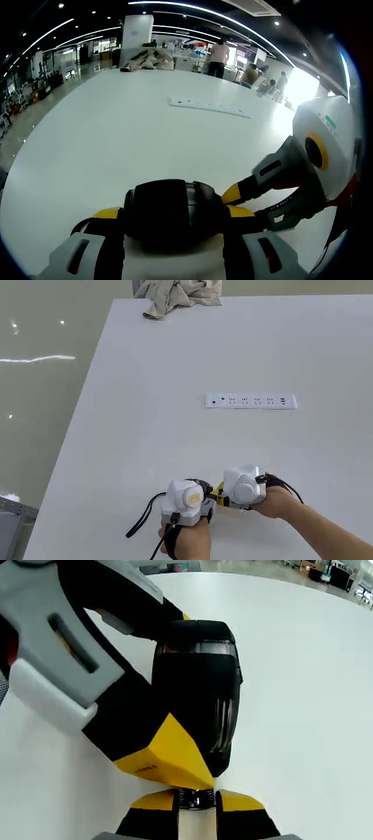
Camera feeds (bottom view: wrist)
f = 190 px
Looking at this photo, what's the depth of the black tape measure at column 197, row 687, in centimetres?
8.5
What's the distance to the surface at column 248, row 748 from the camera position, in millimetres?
145
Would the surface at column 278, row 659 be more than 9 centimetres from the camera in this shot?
yes
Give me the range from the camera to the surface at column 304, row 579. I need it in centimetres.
269.0
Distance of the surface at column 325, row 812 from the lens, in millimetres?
105
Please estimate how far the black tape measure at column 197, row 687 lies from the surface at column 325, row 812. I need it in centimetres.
14.8
